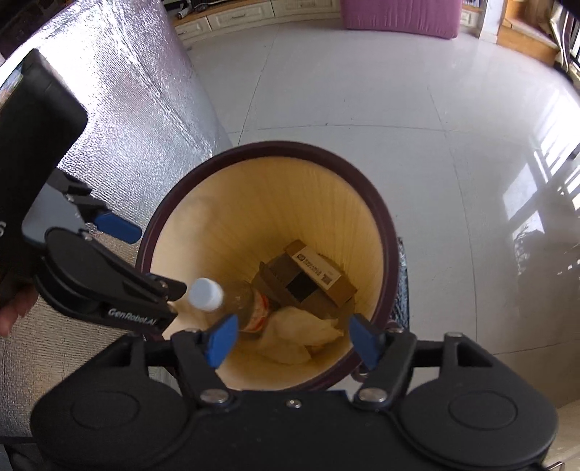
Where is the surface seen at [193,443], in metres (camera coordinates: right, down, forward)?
(-0.022, 0.041, 0.044)

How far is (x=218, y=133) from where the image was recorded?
54.1 centimetres

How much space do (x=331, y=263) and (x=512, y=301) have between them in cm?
64.2

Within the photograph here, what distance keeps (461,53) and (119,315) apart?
1.855 meters

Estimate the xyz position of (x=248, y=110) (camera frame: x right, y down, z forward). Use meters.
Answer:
(-0.209, -0.608, 1.045)

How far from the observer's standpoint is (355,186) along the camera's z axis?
0.242 m

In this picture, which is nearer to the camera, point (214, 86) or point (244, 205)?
point (244, 205)

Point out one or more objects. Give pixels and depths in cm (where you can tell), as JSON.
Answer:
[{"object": "purple cushion", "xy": [398, 14]}, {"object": "white cap", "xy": [205, 288], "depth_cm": 26.7}, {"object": "brown cardboard box", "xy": [311, 273], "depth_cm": 42.6}, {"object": "crumpled white tissue", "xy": [300, 330]}]

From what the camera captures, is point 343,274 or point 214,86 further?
point 214,86

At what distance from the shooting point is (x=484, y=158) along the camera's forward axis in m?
0.795

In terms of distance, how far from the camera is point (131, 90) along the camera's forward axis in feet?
0.896

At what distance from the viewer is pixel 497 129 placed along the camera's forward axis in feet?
2.725

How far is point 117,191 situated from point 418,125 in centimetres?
100.4

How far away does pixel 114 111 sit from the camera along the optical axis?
9.98 inches

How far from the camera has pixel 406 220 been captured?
76.5 centimetres

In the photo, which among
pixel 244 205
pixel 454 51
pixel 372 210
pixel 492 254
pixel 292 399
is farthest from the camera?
pixel 454 51

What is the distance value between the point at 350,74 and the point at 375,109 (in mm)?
283

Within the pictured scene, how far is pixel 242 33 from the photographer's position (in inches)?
55.23
